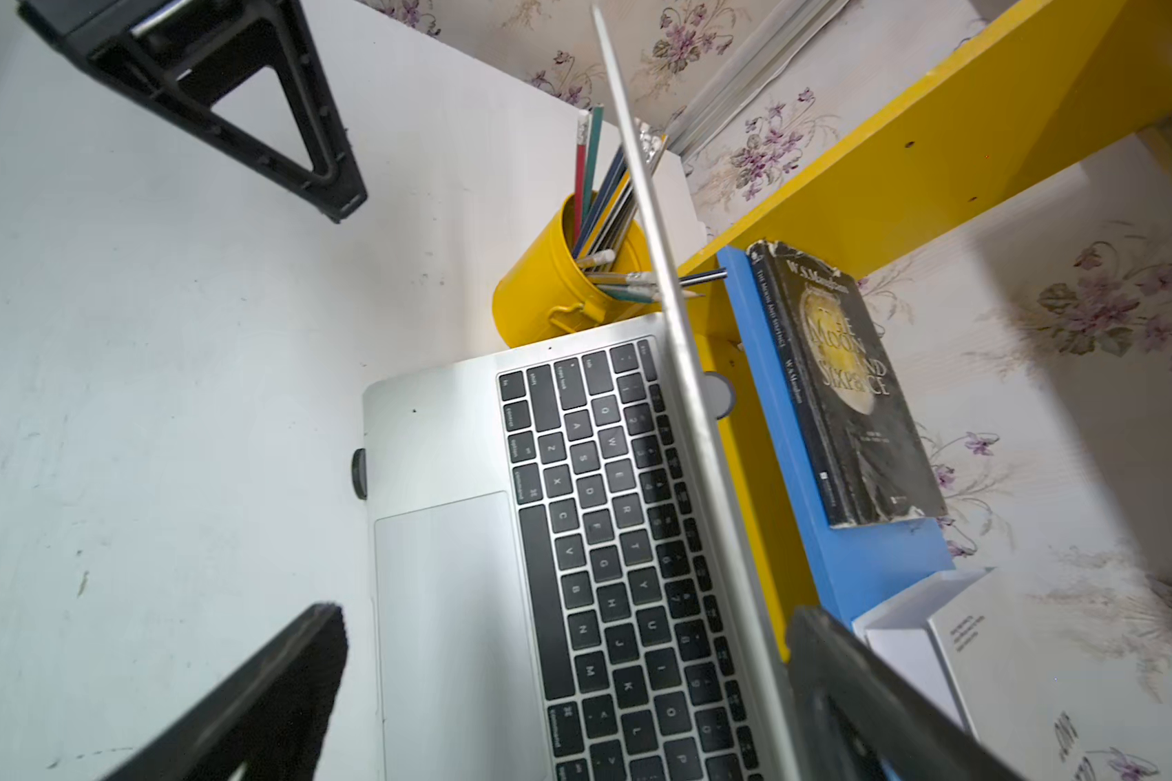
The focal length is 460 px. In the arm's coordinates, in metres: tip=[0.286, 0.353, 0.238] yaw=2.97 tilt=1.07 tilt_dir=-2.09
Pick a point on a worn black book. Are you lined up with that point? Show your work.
Worn black book: pixel (856, 423)
Going straight down, the gripper lands at: (342, 634)
Gap right in the image ~ 0.318 m
Gap up in the image ~ 0.137 m
Image right, in the arm's axes = (cos(yaw), sin(yaw)) = (cos(2.97), sin(2.97)) = (-0.985, 0.171)
Image up, in the arm's axes = (-sin(yaw), cos(yaw)) = (-0.171, -0.985)
Move = gap right * image right + gap up * image up = 0.318 * (-0.985, 0.171) + 0.137 * (-0.171, -0.985) = (-0.337, -0.081) m
New position = tip + move = (0.286, 0.353) + (-0.337, -0.081) = (-0.051, 0.272) m
Distance to move = sqrt((-0.337)**2 + (-0.081)**2) = 0.347 m
Lined up (within 0.02 m)? 0.347 >= 0.02, so no
